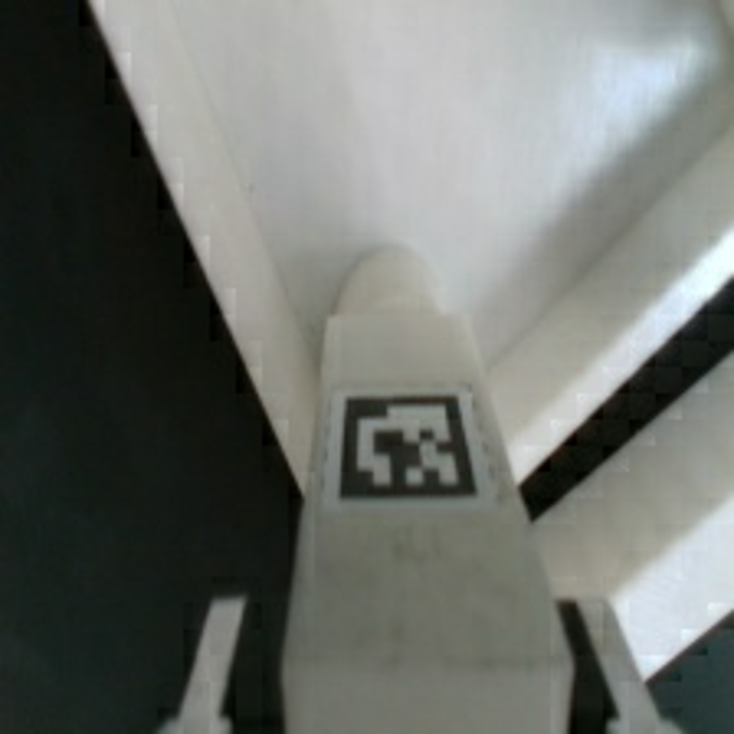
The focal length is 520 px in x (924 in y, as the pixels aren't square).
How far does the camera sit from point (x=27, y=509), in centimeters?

15.0 centimeters

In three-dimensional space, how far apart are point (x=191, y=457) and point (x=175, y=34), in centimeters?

6.5 centimeters

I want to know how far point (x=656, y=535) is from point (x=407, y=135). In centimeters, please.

8.9 centimeters

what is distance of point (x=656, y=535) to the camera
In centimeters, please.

13.8 centimeters

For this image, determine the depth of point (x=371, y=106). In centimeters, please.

13.1 centimeters

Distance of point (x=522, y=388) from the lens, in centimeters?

13.3 centimeters

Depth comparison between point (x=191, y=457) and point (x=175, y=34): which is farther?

point (x=191, y=457)

